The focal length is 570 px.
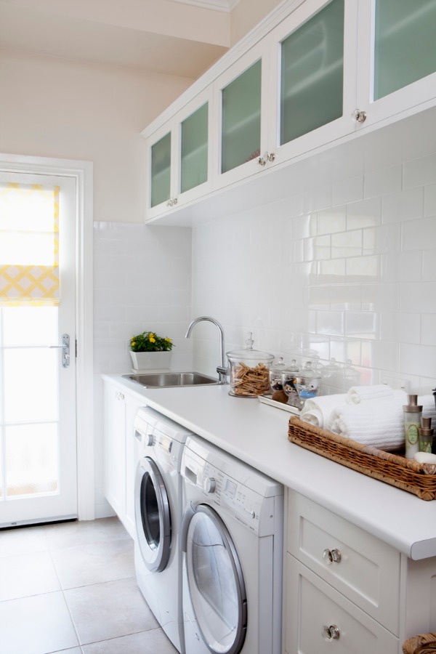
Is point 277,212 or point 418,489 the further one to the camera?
point 277,212

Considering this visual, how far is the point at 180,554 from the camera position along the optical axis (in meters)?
2.06

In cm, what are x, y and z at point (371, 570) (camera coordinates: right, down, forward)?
(31, 50, 115)

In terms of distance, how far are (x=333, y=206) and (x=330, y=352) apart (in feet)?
1.92

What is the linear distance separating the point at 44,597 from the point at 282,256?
191 cm

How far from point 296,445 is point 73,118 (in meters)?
2.56

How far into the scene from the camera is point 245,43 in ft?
7.09

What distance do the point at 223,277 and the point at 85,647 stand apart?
1.96 m

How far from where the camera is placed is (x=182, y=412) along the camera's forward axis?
7.23ft

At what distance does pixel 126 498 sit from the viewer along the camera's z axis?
9.82ft

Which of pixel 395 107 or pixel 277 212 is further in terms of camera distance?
pixel 277 212

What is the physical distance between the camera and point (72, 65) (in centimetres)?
334

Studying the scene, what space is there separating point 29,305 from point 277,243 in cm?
155

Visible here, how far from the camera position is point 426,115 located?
4.55ft

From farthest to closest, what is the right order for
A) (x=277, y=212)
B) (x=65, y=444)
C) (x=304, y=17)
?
(x=65, y=444) > (x=277, y=212) > (x=304, y=17)

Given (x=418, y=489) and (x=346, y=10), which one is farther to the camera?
(x=346, y=10)

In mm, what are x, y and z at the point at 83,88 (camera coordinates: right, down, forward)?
(-801, -1427, 3379)

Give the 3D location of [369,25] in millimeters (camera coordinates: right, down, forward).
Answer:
(402, -799, 1499)

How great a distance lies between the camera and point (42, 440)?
135 inches

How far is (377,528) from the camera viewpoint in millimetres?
1090

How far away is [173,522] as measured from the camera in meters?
2.13

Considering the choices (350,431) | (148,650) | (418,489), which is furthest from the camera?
(148,650)

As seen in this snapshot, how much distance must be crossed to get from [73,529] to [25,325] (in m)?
1.24
